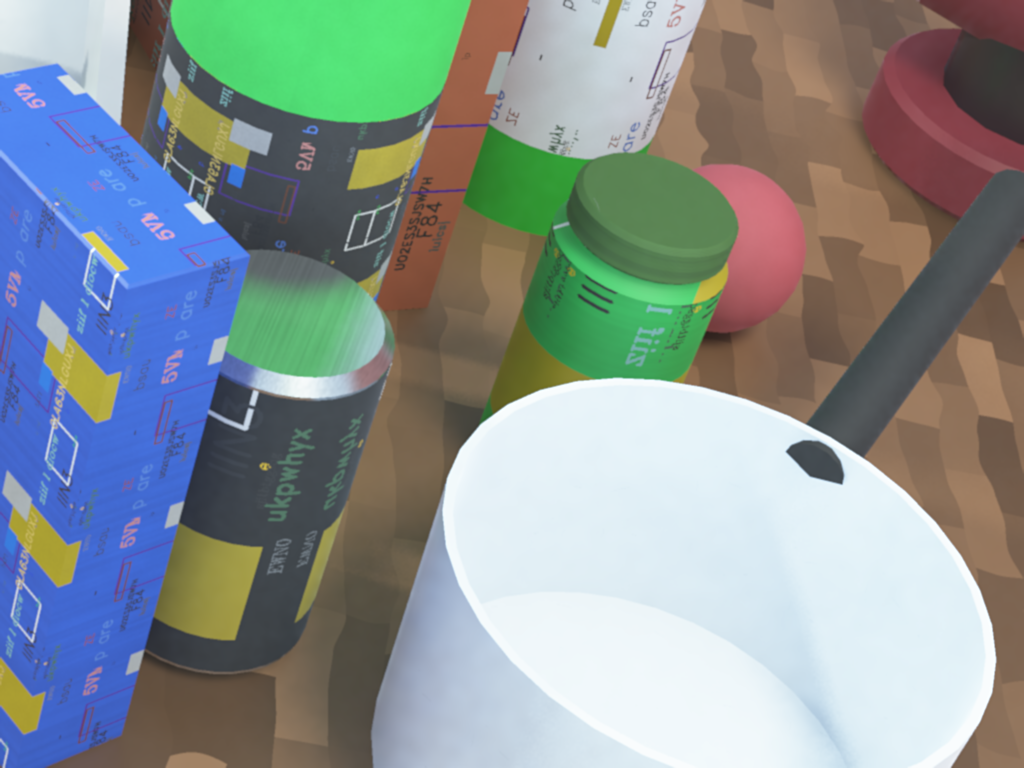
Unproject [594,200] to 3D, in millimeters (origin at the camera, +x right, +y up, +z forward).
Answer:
(27, 60, 784)

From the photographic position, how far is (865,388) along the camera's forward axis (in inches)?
30.80

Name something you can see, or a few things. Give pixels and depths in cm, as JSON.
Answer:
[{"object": "can", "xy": [272, 466], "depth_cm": 68.3}]

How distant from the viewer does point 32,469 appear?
63.3 centimetres

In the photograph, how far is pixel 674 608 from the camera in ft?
2.674

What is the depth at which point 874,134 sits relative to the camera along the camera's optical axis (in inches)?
43.53

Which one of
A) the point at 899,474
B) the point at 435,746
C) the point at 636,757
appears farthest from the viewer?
the point at 899,474

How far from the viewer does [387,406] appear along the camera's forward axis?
86.6cm

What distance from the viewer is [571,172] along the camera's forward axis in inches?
37.84

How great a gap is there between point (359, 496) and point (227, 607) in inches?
4.52

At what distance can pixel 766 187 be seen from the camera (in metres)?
0.929

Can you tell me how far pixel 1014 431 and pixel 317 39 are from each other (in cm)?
39.6

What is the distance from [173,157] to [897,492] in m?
0.249

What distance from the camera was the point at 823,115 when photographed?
112.4 cm

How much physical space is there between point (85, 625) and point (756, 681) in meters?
0.248

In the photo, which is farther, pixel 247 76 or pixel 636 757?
pixel 247 76

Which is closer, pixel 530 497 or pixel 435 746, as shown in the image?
pixel 435 746

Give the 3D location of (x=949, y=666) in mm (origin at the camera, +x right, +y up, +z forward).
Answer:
(134, -86, 729)
